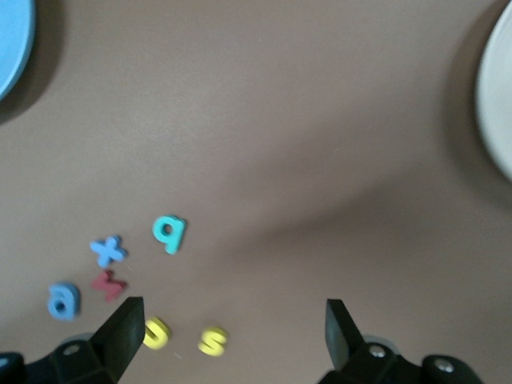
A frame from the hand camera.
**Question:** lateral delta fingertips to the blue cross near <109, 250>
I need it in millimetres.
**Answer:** Left by 121 mm

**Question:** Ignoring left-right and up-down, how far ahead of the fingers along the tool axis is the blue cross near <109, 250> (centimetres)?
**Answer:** 11.2 cm

